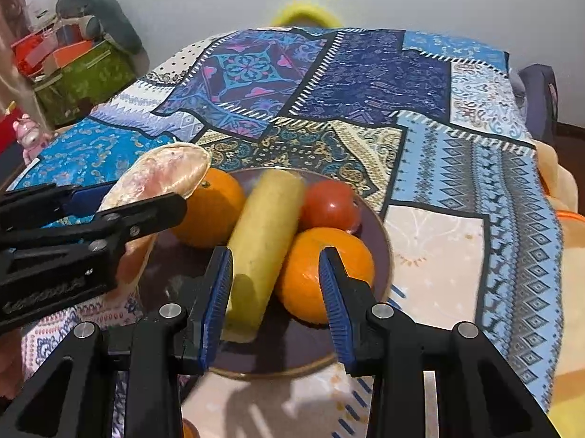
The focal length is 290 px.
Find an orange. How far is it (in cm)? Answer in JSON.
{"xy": [216, 202], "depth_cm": 21.2}
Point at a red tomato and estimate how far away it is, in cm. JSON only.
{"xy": [329, 204], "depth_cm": 20.4}
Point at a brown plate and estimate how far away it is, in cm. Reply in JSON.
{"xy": [287, 346], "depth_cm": 16.2}
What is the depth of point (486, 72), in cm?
31.9
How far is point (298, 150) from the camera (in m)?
0.320
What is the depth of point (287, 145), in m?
0.329
